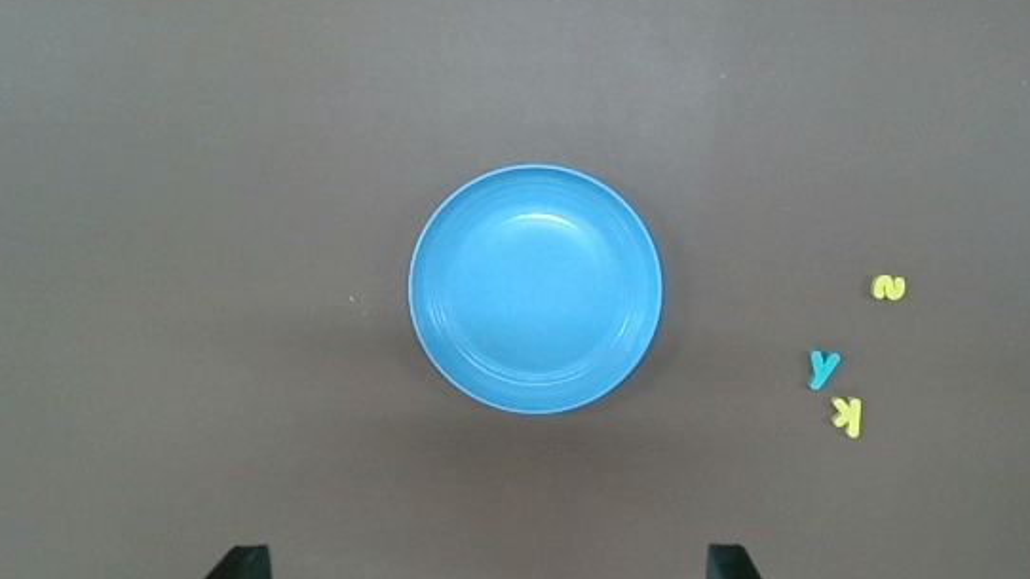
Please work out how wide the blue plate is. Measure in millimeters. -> 198
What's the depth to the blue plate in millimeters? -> 596
